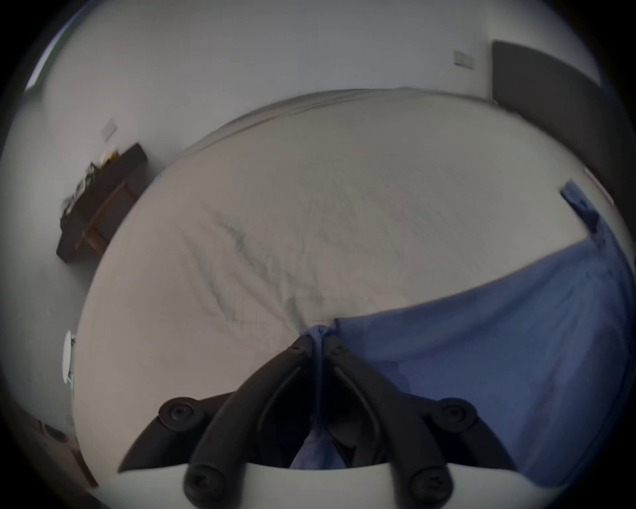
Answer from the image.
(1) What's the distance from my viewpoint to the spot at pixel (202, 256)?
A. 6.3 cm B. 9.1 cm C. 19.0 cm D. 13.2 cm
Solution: C.
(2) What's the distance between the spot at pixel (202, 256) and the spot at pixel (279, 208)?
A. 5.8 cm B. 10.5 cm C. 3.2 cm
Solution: B.
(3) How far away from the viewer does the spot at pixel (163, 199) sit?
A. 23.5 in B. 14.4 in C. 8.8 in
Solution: B.
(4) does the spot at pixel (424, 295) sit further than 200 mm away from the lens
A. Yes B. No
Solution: B.
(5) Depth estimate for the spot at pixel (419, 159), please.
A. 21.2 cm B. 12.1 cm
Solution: A.
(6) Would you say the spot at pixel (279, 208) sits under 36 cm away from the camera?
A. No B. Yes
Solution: B.
